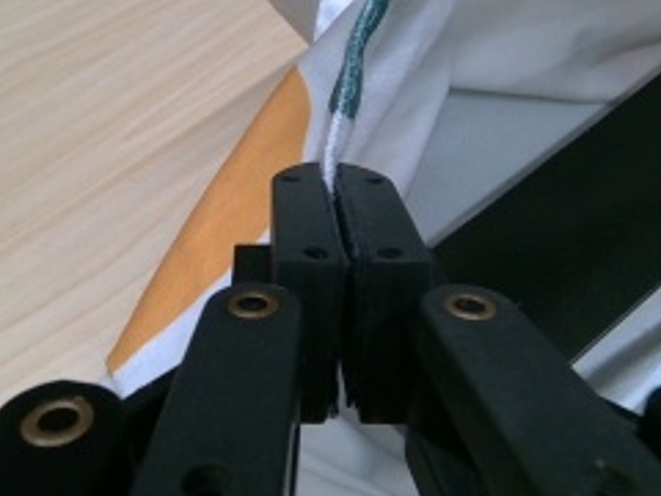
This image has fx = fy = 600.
pixel (535, 111) z-depth = 0.269 m.
further back: pixel (497, 370) or pixel (643, 359) = Pixel (643, 359).
farther from camera (pixel (475, 392) vs pixel (450, 221)) = Pixel (450, 221).
pixel (527, 359) z distance from camera = 0.068 m.
depth at pixel (202, 458) = 0.053 m.
